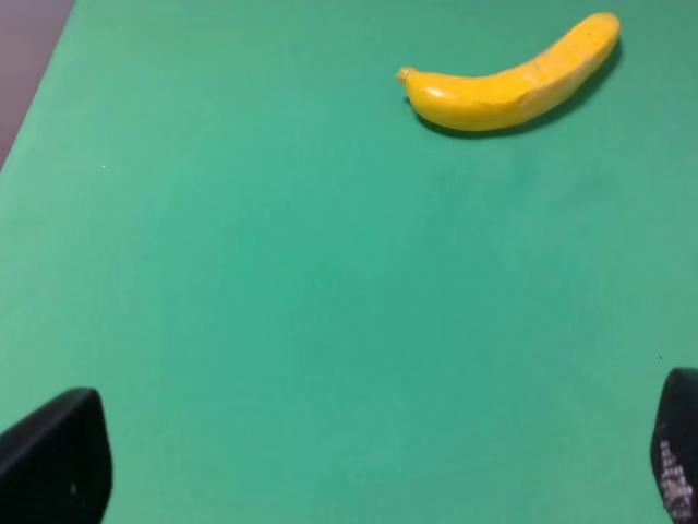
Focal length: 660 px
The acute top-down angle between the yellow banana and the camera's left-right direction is 21 deg.
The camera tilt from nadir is 32 deg.
